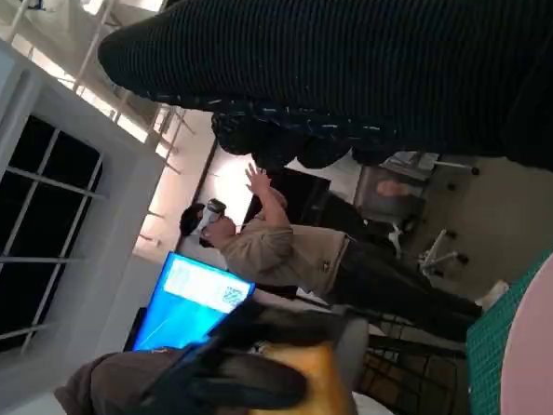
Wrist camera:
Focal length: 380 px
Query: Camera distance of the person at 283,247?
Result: 1287 millimetres.
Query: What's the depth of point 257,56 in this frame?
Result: Roughly 79 millimetres from the viewpoint.
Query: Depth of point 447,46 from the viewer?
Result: Somewhere near 68 millimetres.
